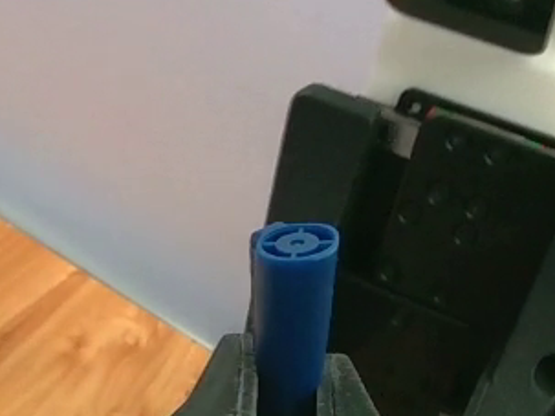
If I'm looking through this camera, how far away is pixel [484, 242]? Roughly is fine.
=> Approx. 0.19 m.
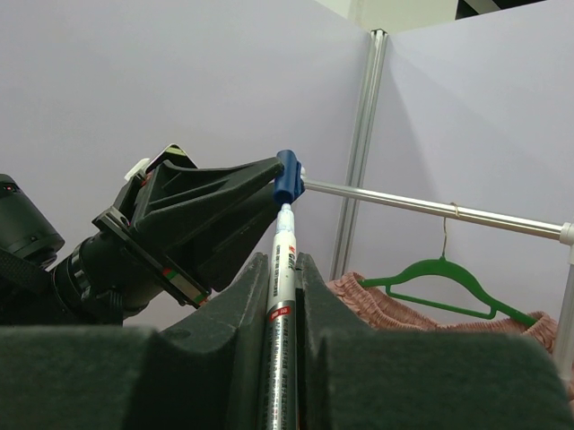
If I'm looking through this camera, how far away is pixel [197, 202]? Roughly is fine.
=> Approx. 0.20 m.
